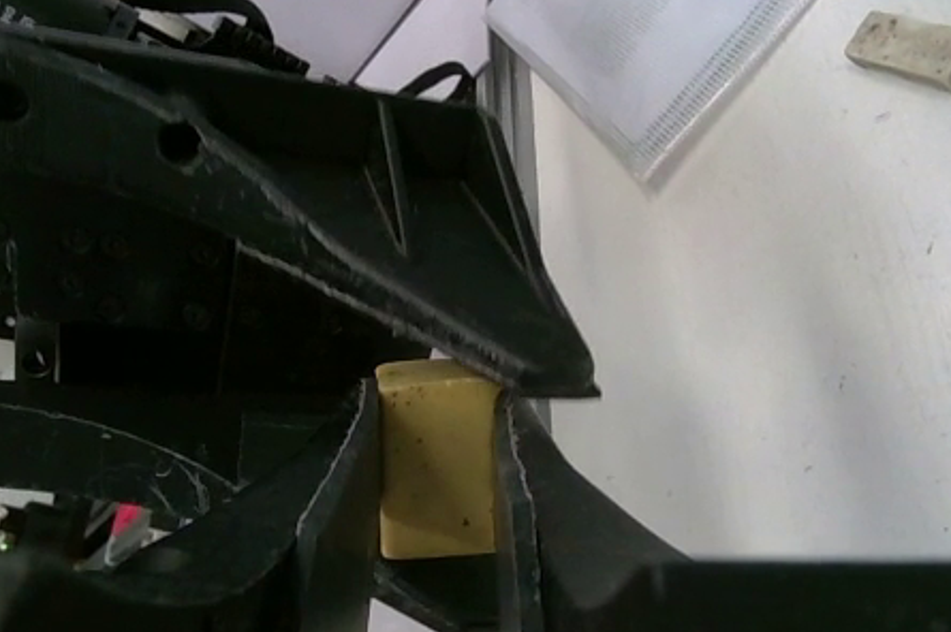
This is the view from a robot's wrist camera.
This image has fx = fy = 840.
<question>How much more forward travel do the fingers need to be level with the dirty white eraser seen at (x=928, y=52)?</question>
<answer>The dirty white eraser seen at (x=928, y=52) is 7.7 inches ahead.</answer>
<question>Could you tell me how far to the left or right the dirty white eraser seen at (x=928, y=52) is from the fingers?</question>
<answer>About 6.9 inches right, I think.</answer>
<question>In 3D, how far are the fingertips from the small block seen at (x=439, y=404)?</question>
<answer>roughly 0.5 inches</answer>
